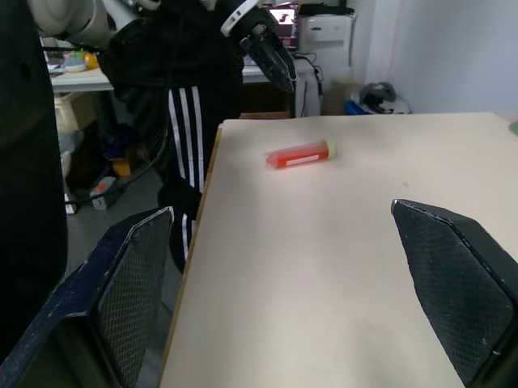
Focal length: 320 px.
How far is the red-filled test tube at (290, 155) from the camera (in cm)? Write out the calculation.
Actual size ~ 11.6 cm
Opposite edges: (266, 160), (335, 148)
Size in pixels = sqrt((335 - 266)**2 + (160 - 148)**2) = 70 px
Distance = focal length * actual size / size in pixels = 320 * 11.6 / 70 = 53.0 cm
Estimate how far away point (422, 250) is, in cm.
8.6
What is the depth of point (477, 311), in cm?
6.5
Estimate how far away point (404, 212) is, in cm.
9.7
